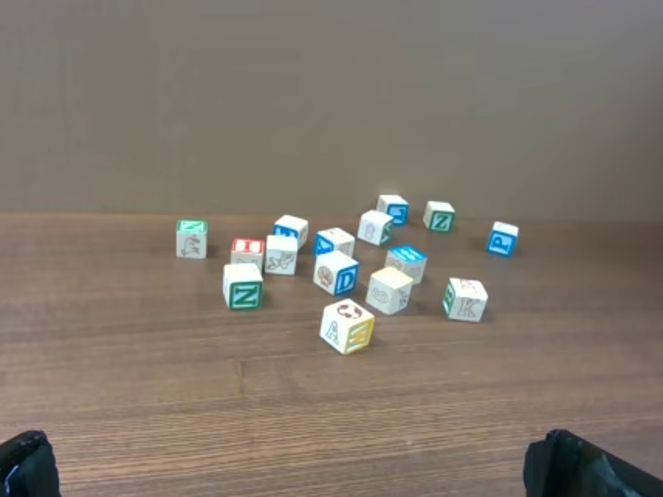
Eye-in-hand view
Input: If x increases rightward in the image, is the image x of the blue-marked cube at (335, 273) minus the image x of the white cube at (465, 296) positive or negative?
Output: negative
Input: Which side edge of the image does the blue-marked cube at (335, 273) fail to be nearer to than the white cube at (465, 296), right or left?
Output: right
